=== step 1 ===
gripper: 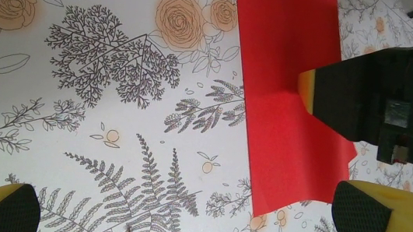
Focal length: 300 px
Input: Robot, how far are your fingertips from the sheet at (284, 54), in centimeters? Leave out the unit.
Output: 20.1
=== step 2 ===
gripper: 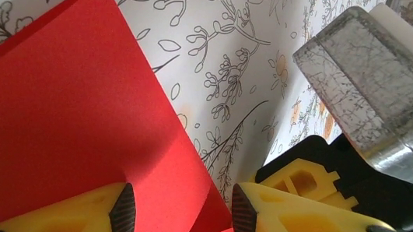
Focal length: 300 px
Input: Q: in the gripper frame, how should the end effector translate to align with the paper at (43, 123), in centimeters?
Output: left by 3.4, up by 3.2
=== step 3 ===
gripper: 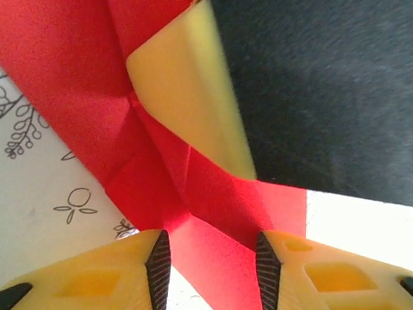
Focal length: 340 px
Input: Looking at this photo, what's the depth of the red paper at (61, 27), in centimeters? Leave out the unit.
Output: 7.8
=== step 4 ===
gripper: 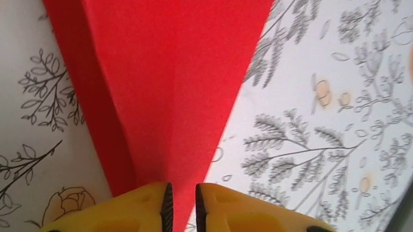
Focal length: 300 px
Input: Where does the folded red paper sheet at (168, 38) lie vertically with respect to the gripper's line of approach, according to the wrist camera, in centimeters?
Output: up by 4.0
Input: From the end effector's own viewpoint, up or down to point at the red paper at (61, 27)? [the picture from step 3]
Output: up
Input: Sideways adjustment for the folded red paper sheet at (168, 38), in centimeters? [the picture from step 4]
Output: left by 0.5
